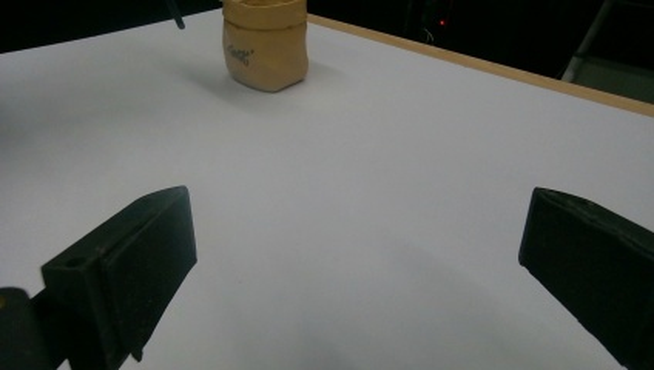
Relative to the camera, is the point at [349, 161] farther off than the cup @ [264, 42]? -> No.
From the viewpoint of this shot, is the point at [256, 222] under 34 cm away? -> Yes.
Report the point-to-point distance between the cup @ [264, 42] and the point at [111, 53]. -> ~22.1 cm.
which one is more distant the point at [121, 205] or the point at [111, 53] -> The point at [111, 53].
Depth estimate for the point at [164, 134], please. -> ~26.1 cm.
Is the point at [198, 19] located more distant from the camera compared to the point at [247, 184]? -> Yes.
